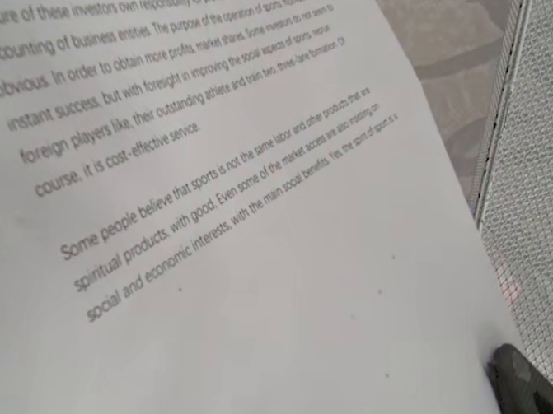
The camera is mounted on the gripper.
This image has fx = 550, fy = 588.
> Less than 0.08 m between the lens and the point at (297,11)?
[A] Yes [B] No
B
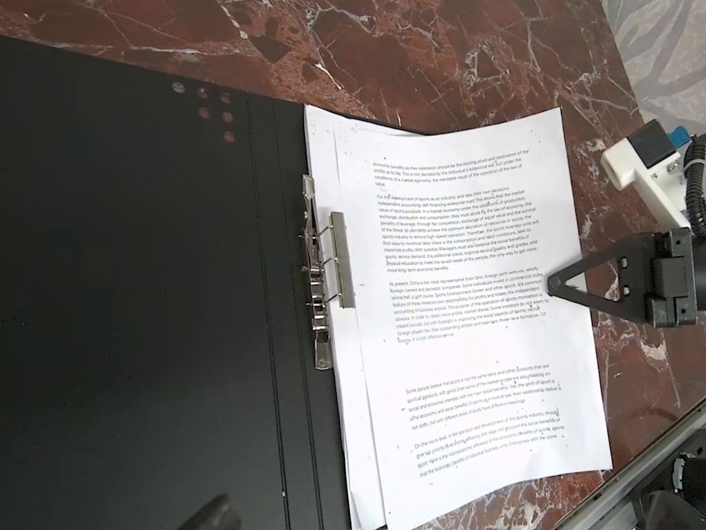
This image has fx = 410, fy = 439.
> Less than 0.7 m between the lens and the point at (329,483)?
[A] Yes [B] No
A
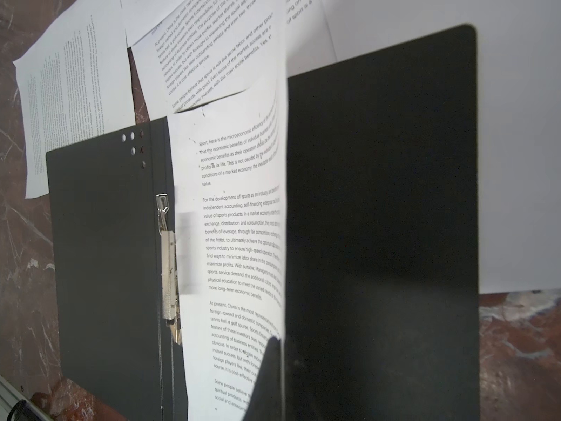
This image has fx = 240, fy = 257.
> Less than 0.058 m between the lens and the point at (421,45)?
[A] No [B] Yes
A
